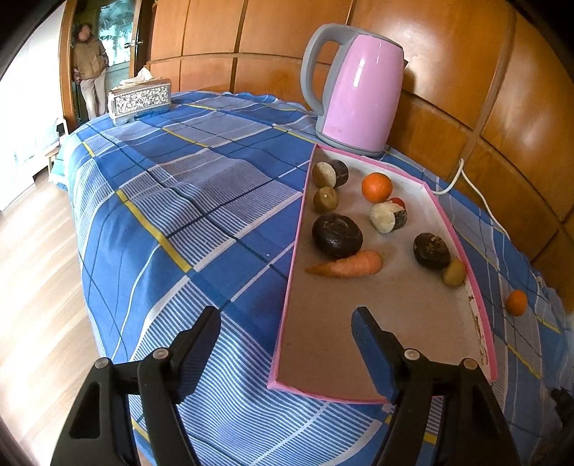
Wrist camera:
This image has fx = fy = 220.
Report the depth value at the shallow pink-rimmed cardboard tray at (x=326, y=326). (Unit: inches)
~5.8 inches
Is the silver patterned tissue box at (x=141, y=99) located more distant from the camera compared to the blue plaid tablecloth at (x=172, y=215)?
yes
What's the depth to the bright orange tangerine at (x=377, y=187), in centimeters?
~23.9 centimeters
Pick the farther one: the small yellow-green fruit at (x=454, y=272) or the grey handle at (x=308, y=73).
the grey handle
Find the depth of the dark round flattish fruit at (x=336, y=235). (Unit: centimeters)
~17.6 centimeters
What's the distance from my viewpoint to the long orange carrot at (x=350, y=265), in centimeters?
~16.8 centimeters
